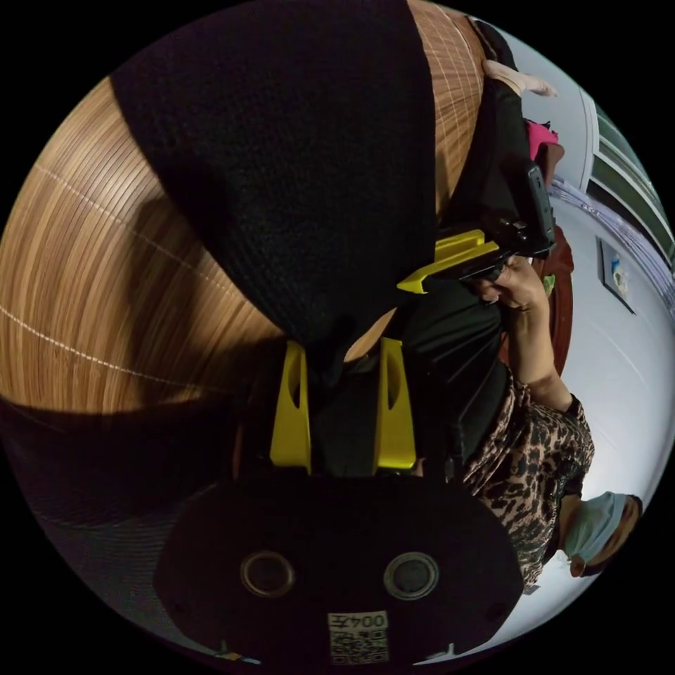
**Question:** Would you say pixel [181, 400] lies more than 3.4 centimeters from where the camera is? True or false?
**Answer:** true

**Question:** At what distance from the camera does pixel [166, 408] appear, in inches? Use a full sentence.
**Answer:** In this image, the depth of pixel [166, 408] is roughly 2.6 inches.

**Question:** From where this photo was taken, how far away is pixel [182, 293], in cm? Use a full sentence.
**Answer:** Pixel [182, 293] lies at roughly 5.5 centimeters from the camera.

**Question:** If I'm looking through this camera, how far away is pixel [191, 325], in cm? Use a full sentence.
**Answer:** Pixel [191, 325] sits 6.3 centimeters from the camera.

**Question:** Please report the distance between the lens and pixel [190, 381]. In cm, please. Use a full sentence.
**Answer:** The range from the camera to pixel [190, 381] is 7.2 centimeters.

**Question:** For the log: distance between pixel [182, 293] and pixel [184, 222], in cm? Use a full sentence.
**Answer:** In the real scene, pixel [182, 293] and pixel [184, 222] are separated by 2.4 centimeters, point to point.

